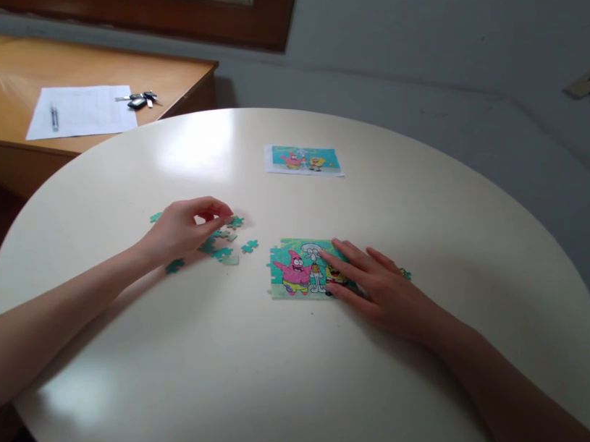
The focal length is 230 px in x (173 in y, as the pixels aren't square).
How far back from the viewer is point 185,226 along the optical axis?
0.721 ft

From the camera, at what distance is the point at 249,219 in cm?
32.7

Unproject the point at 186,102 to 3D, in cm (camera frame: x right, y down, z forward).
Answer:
(-30.7, -45.3, 60.5)

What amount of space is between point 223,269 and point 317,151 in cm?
35.9

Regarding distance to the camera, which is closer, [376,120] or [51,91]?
[51,91]

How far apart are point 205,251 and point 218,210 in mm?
73

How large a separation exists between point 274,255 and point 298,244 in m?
0.042

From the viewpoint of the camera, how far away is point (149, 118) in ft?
1.617

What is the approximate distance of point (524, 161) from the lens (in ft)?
3.461

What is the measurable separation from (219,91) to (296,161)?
0.791 metres

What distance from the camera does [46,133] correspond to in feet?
1.246

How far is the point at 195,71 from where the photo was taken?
69.3 cm

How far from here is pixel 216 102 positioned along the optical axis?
927mm

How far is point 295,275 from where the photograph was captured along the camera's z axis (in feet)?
0.951

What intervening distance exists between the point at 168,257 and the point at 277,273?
5.12 inches

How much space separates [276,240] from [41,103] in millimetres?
686

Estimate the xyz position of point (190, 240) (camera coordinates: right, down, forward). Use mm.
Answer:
(-108, 27, 224)

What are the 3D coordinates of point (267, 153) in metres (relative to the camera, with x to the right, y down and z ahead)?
(-0.053, -0.173, 0.439)

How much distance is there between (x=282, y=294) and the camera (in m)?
0.271
